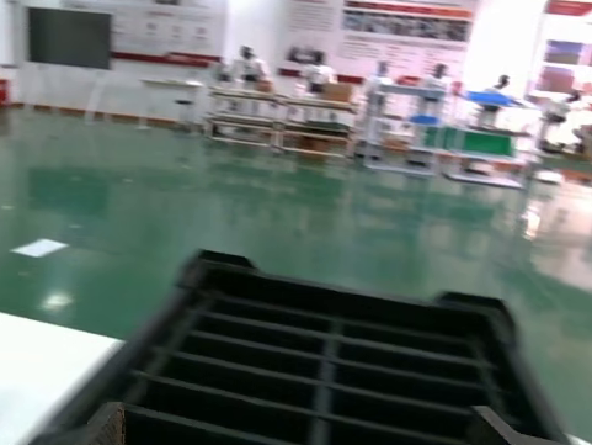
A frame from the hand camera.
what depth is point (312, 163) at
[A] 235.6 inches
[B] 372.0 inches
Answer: [A]
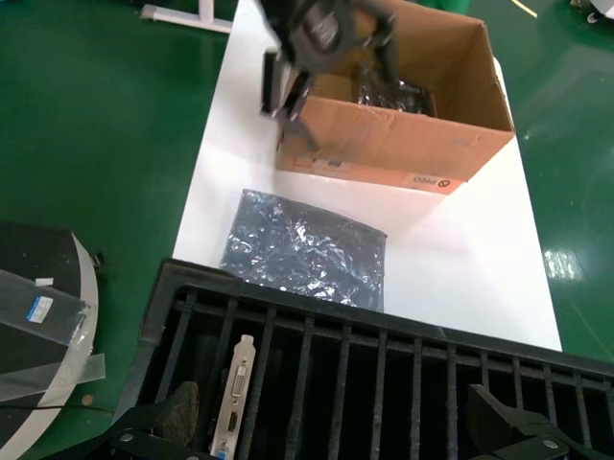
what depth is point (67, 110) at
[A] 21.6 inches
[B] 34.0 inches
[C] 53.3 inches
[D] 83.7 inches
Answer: [C]
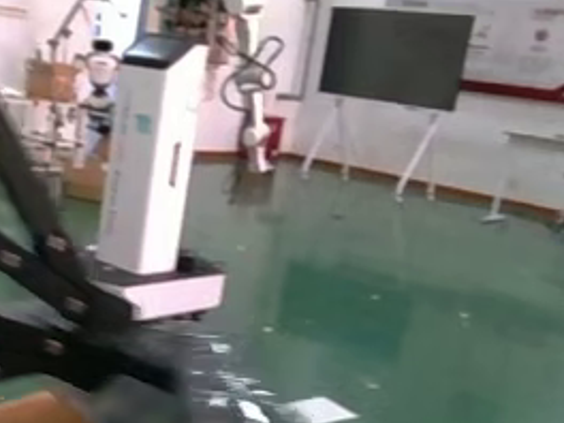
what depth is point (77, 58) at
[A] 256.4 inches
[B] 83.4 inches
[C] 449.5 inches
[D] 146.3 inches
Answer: [A]
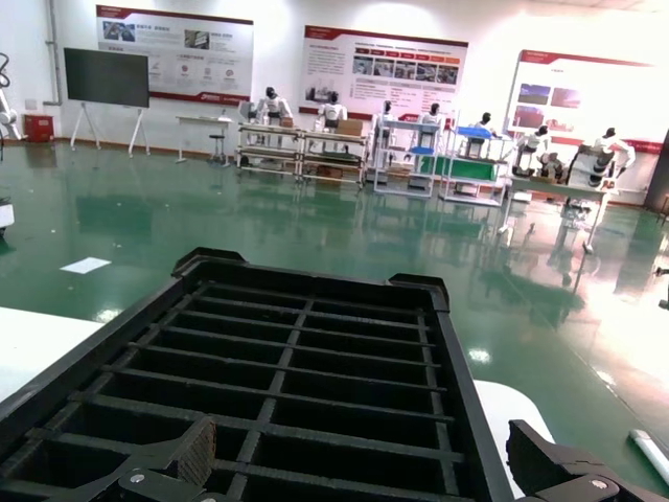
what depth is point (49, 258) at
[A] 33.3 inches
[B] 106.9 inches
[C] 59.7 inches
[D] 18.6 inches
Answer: [B]
